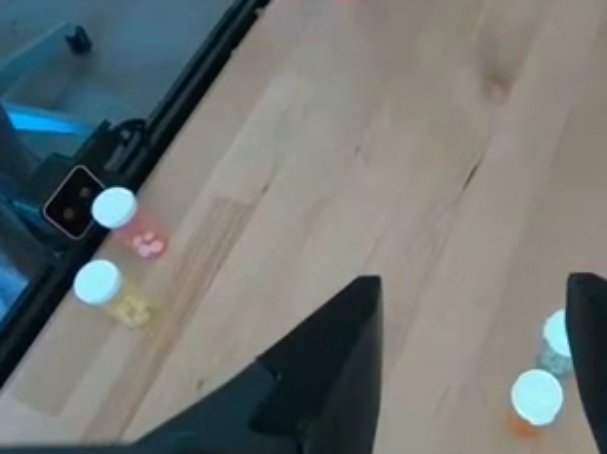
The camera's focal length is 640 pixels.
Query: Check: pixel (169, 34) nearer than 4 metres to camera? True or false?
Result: True.
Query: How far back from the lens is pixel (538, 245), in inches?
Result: About 16.4 inches.
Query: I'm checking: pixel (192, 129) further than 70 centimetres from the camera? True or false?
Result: False.
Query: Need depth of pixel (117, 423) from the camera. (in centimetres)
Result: About 43.2 centimetres.
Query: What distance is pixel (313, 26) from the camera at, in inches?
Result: About 21.9 inches.
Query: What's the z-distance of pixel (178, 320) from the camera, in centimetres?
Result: About 45.5 centimetres.
